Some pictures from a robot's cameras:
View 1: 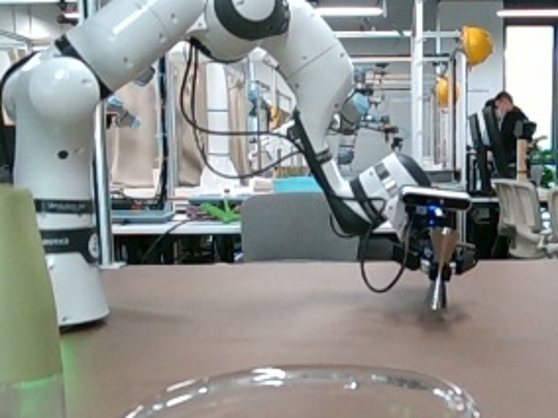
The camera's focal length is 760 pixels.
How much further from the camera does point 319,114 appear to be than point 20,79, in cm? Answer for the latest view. That's about 23.5 centimeters.
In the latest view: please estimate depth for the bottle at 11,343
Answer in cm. 60.5 centimeters from the camera.
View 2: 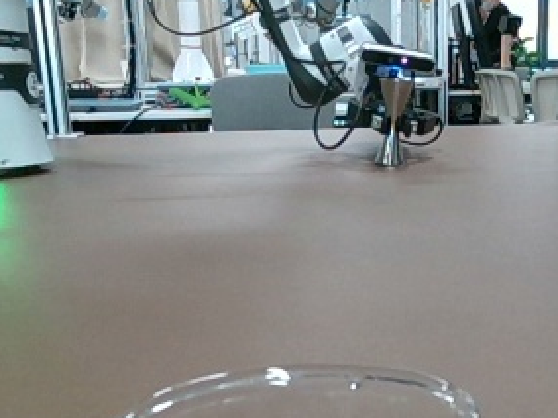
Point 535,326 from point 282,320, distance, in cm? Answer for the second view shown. About 14.0 centimeters.
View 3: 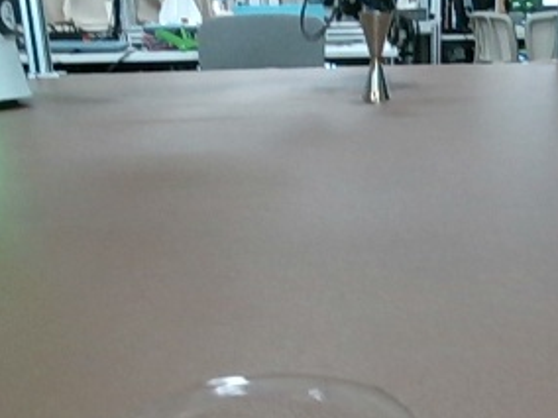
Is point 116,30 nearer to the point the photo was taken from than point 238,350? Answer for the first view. no
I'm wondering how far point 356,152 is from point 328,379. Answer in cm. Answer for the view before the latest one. It's about 111.0 centimeters.
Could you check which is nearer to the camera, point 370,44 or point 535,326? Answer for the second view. Looks like point 535,326.
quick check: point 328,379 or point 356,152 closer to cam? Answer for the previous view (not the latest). Point 328,379 is closer to the camera.
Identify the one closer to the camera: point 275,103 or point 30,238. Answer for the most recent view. It's point 30,238.
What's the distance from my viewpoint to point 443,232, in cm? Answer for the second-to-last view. 63.4 centimeters or so.
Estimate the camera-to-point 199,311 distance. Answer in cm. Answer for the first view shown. 129.9 centimeters, roughly.
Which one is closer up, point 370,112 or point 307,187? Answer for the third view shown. Looks like point 307,187.
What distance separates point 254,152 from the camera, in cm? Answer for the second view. It's about 131.8 centimeters away.
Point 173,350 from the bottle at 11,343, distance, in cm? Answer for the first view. Best guess: 43.3 centimeters.
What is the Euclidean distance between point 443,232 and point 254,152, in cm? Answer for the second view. Best guess: 71.6 centimeters.
